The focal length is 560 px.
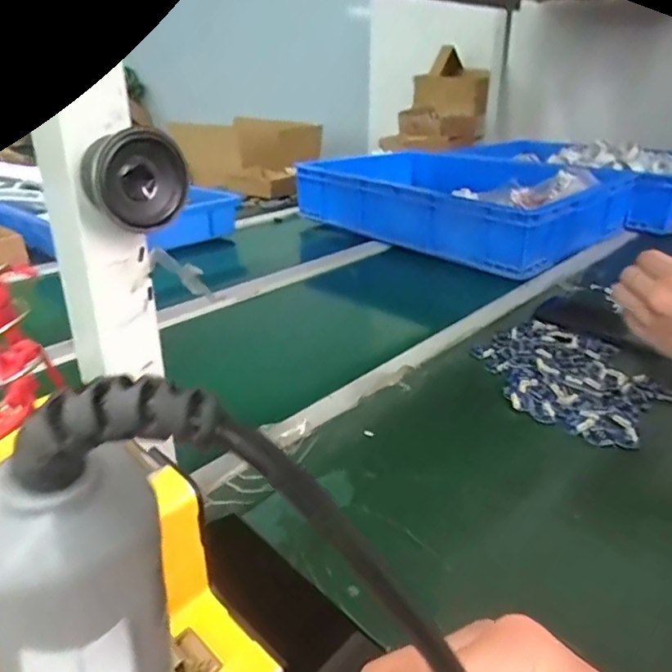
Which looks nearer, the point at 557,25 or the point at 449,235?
the point at 449,235

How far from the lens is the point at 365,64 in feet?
8.093

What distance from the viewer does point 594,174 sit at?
1.068 meters

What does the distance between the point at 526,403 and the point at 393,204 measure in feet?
1.912

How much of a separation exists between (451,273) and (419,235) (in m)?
0.092

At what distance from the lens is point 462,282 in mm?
1044

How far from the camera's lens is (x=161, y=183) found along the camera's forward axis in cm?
31.0

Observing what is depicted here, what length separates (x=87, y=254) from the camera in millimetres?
317

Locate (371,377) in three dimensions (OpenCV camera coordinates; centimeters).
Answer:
(3.7, 4.3, 58.7)

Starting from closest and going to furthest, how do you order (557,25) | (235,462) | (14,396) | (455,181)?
(14,396)
(235,462)
(455,181)
(557,25)

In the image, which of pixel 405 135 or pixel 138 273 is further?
pixel 405 135

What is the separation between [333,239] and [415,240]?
0.774ft

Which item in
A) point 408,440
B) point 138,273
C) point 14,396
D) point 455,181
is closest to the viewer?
point 14,396

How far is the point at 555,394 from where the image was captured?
23.22 inches

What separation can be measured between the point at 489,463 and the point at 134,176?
371 millimetres

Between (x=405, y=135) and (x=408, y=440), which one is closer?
(x=408, y=440)

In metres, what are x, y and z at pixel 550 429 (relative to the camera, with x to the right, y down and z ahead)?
(0.209, 0.091, 0.545)

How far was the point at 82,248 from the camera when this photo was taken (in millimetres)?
315

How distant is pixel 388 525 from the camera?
0.437 meters

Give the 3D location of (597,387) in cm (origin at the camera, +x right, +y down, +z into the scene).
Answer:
(28.2, 5.6, 60.4)

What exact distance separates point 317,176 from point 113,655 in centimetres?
118.5

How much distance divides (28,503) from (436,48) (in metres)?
2.574

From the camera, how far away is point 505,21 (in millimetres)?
1817
